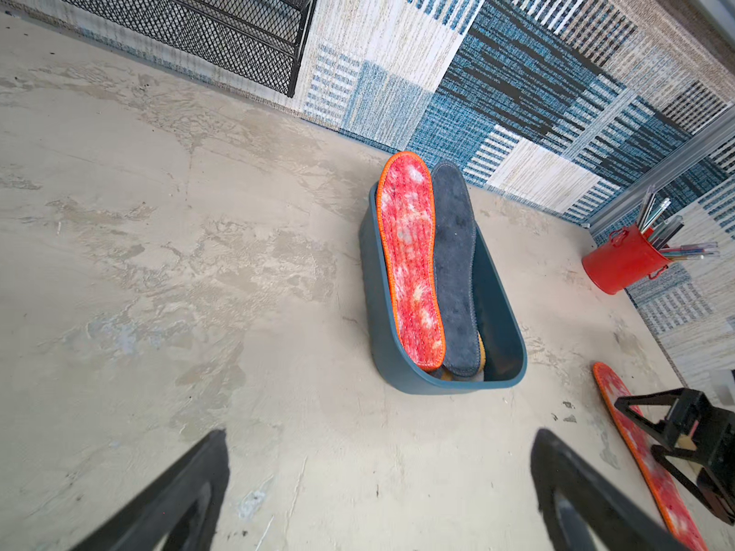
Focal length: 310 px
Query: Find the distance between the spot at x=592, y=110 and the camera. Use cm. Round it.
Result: 54 cm
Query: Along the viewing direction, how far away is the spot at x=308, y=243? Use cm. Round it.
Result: 36 cm
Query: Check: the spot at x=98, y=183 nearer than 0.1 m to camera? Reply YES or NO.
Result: NO
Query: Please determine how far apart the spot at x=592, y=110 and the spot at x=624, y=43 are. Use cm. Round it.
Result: 10 cm
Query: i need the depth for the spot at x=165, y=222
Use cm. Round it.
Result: 30 cm
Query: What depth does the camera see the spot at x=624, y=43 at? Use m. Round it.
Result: 0.46 m
